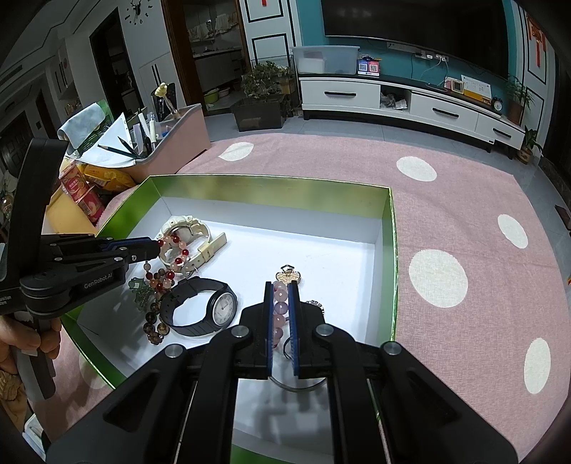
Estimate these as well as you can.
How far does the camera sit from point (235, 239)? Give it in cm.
around 24 cm

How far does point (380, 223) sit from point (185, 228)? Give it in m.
around 0.20 m

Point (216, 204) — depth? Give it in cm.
around 24 cm

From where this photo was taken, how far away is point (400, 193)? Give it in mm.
around 263 mm

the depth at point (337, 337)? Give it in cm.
around 7 cm

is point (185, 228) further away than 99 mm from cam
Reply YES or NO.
YES

